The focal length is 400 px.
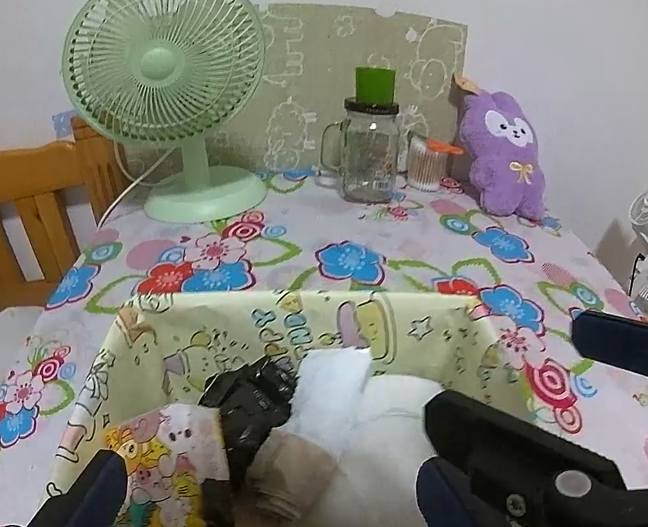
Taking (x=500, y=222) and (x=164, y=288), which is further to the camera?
(x=500, y=222)

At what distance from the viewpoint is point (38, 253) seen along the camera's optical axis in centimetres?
64.1

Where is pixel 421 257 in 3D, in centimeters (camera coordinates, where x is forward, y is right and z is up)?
(44.1, 11.0, 0.9)

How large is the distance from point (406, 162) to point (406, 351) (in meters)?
0.488

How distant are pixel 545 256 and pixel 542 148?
32.3cm

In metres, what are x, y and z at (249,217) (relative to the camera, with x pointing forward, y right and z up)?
(0.507, -0.094, 0.061)

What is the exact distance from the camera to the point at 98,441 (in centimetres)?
13.6

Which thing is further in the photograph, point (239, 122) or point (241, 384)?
point (239, 122)

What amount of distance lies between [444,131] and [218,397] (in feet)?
2.035

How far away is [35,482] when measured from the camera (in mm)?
182

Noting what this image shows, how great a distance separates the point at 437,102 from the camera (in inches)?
24.67

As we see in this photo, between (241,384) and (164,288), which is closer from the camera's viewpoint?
(241,384)

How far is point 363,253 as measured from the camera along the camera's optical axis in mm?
440

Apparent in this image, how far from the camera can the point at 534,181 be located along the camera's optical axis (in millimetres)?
555

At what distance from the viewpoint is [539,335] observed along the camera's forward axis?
0.342 m

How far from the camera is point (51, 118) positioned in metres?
0.534

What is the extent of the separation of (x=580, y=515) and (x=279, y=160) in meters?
0.659

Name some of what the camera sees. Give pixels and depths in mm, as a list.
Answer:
- cartoon-print packet (172, 476): 122 mm
